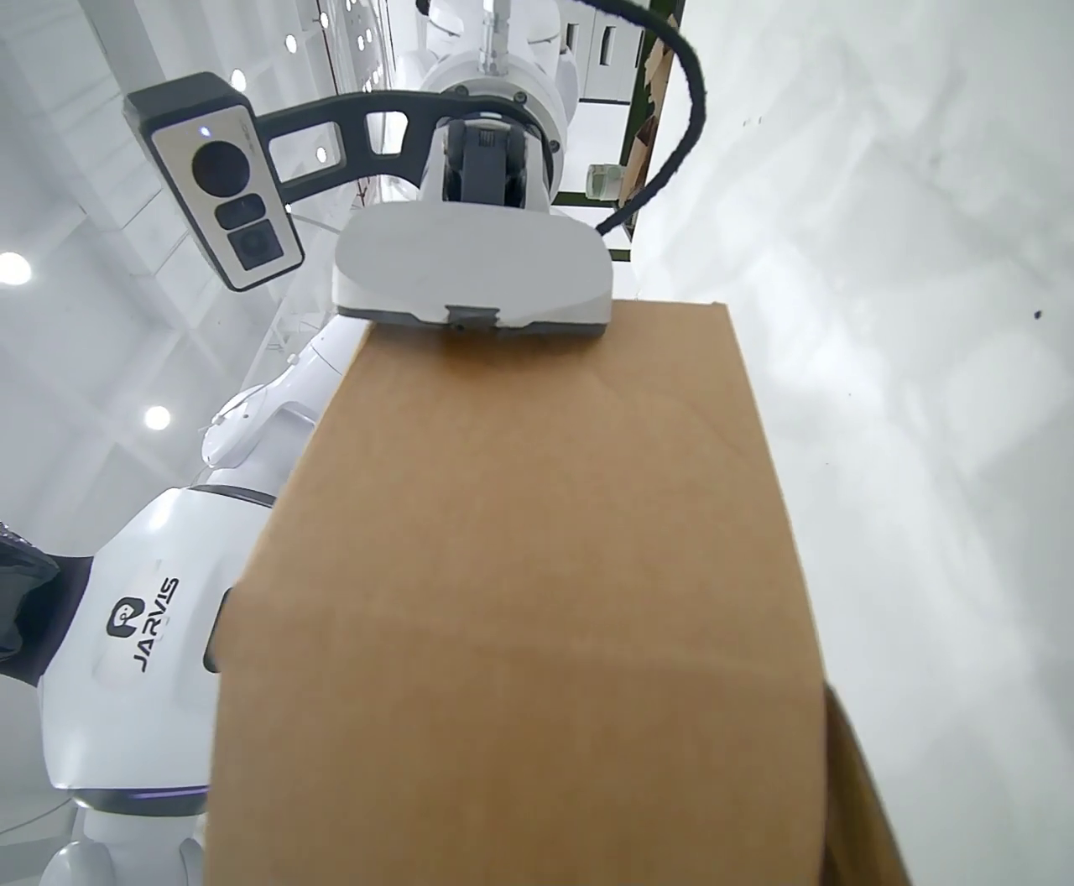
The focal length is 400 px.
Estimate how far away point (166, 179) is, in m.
0.118
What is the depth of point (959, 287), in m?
0.159
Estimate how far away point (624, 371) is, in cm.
8.1
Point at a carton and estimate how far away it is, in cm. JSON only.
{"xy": [521, 588], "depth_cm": 5.4}
